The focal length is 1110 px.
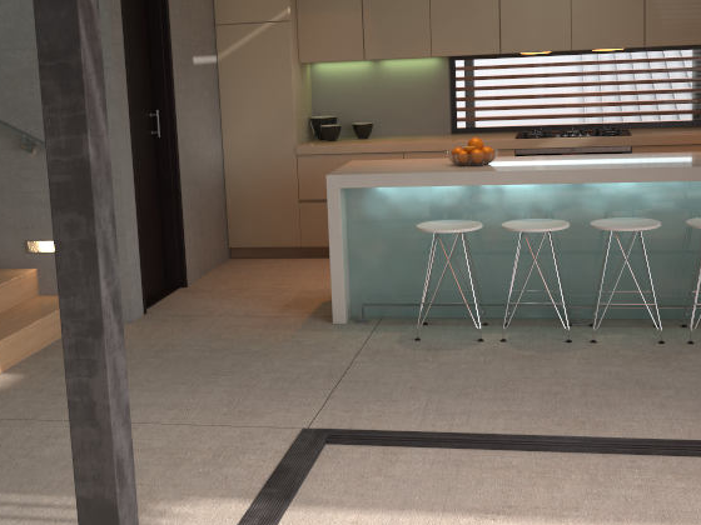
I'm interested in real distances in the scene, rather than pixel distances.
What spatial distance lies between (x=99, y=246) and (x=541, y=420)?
261 centimetres

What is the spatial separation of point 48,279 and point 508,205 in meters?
2.92

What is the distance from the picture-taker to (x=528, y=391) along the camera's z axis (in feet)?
17.2

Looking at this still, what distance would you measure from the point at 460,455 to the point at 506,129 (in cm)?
491

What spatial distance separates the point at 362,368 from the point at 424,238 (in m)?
1.20

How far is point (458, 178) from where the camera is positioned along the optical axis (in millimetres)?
6346

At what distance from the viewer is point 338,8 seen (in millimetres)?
8539

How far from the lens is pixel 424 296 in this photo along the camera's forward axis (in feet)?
20.8

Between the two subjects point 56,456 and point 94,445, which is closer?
point 94,445

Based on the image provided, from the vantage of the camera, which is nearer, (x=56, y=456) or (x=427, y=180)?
(x=56, y=456)

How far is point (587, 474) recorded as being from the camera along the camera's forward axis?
428cm

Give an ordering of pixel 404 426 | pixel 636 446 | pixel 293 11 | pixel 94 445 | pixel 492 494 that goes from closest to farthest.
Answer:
pixel 94 445 → pixel 492 494 → pixel 636 446 → pixel 404 426 → pixel 293 11

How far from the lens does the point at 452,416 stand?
4.93 meters

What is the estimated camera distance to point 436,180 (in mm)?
6374

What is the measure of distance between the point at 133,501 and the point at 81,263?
0.69 metres

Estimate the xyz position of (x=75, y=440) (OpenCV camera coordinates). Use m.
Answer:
(-0.73, 0.47, 2.92)

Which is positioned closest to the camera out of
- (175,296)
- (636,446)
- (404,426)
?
(636,446)

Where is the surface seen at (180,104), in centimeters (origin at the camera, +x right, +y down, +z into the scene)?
(-120, -112, 777)

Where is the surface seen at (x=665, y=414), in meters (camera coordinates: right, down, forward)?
(1.36, 0.66, 4.86)

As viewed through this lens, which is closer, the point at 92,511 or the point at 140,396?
the point at 92,511

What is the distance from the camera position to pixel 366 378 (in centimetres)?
555

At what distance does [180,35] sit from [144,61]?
1.46ft

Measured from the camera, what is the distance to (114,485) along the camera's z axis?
9.57 feet
